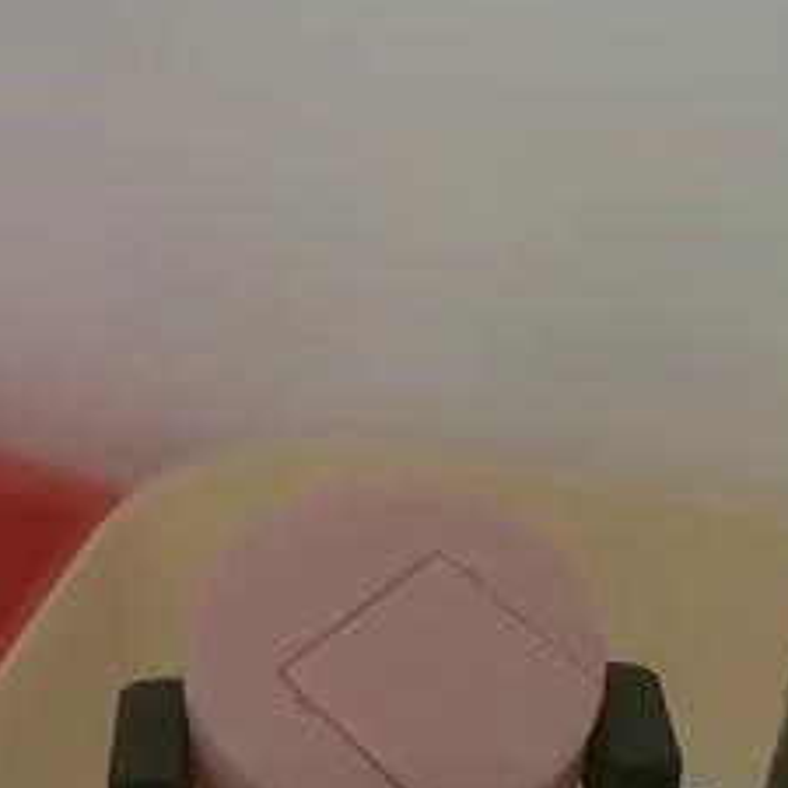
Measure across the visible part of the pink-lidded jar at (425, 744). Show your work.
True span ≈ 4.2 cm
Edges: (196, 755), (585, 738)
Span in pixels = sqrt((585 - 196)^2 + (755 - 738)^2) = 389 px
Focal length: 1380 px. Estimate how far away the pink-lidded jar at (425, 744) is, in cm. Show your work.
Distance = focal length * true span / span in pixels = 1380 * 4.2 / 389 = 14.9 cm
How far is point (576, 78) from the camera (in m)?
0.272
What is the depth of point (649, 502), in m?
0.311
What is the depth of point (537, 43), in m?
0.270
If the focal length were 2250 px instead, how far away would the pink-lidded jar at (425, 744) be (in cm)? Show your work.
Distance = focal length * true span / span in pixels = 2250 * 4.2 / 389 = 24.3 cm
